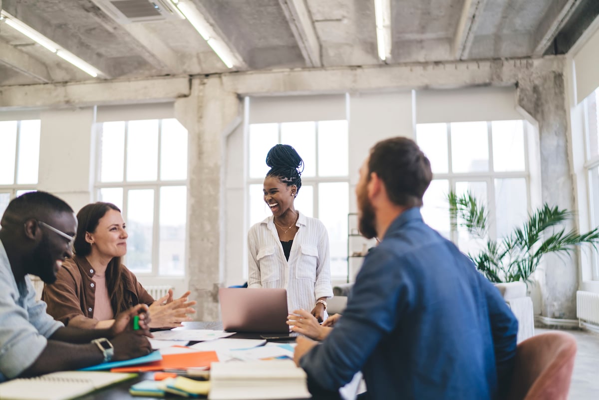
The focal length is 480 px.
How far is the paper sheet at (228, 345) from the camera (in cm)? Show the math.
Opposite edges: (193, 344), (264, 344)
Physical size ≈ 28.9 cm
Apparent size = 264 − 193 = 71 px
Distance from the camera = focal length × physical size / apparent size = 480 × 28.9 / 71 = 195.4 cm
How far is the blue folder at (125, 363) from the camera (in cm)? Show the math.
Opposite edges: (83, 370), (160, 352)
Physical size ≈ 25.5 cm
Apparent size = √((160 − 83)² + (370 − 352)²) = 79 px
Distance from the camera = focal length × physical size / apparent size = 480 × 25.5 / 79 = 154.9 cm
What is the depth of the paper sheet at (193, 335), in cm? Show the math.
Opposite edges: (153, 333), (231, 334)
Physical size ≈ 36.4 cm
Apparent size = √((231 − 153)² + (334 − 333)²) = 78 px
Distance from the camera = focal length × physical size / apparent size = 480 × 36.4 / 78 = 224.0 cm
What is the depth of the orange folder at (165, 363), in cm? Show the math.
Opposite edges: (110, 370), (218, 359)
Physical size ≈ 36.3 cm
Apparent size = √((218 − 110)² + (370 − 359)²) = 109 px
Distance from the camera = focal length × physical size / apparent size = 480 × 36.3 / 109 = 159.9 cm
